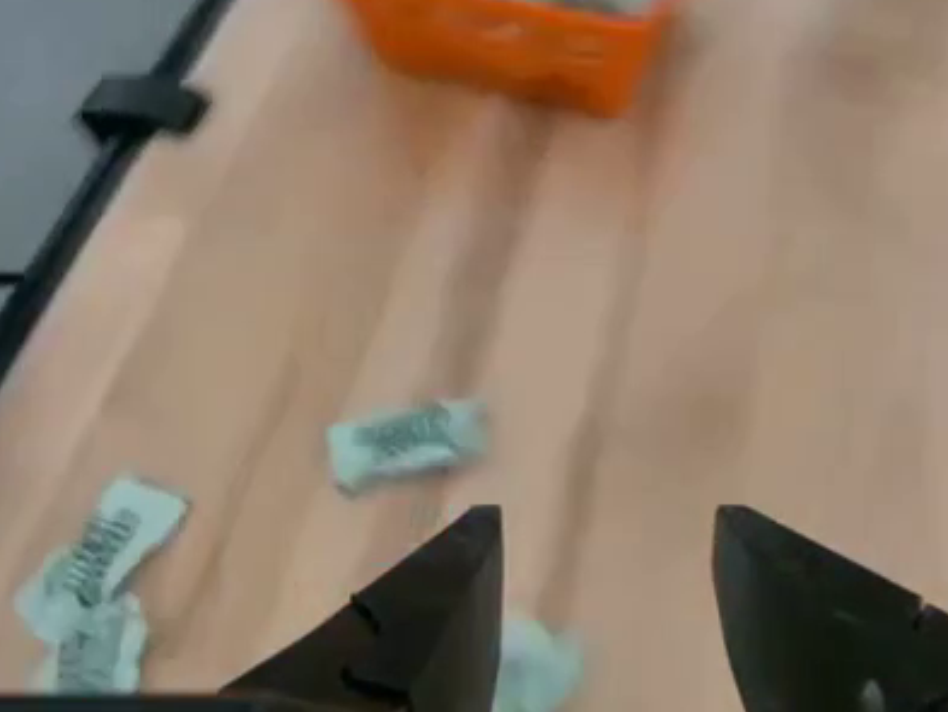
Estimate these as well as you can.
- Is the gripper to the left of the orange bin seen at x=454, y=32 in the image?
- no
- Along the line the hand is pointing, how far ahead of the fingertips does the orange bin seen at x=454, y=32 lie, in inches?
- It's 10.7 in.
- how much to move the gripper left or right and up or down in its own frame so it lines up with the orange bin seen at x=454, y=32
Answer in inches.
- Move 1.7 in left and 3.4 in up.
